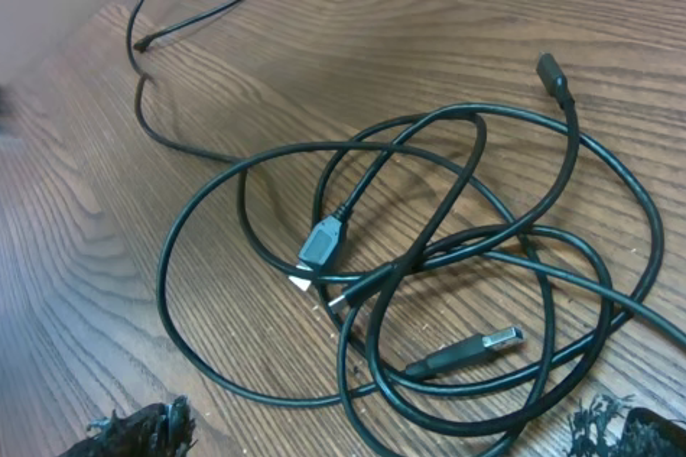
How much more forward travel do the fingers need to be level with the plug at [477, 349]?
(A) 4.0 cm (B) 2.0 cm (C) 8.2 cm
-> C
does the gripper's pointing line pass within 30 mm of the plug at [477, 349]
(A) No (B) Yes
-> A
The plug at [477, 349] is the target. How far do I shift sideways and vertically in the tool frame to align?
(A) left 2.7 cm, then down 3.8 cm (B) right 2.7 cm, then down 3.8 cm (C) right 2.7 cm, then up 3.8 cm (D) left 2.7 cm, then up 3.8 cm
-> B
